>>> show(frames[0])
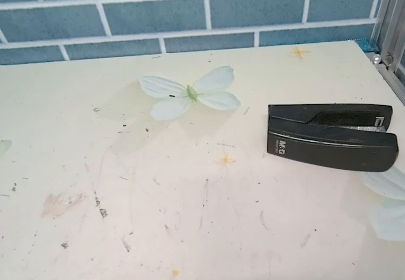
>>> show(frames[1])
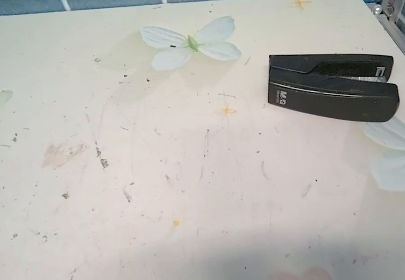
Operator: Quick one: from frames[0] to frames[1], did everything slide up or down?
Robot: up
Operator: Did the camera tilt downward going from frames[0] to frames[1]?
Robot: yes
